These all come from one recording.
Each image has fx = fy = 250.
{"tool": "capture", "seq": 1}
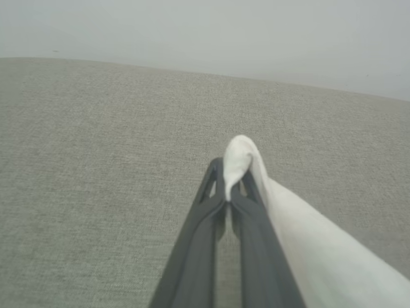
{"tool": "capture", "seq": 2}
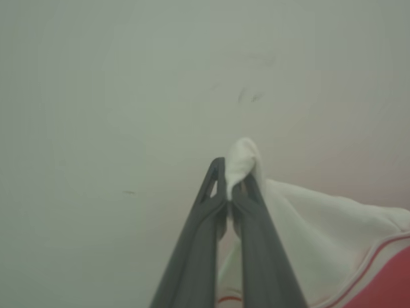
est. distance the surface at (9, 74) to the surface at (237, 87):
204 mm
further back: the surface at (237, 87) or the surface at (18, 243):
The surface at (18, 243)
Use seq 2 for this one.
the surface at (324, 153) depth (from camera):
238 mm
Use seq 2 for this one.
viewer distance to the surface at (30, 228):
300 mm
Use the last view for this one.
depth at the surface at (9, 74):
236 mm
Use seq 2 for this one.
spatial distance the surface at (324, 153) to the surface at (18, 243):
359 mm
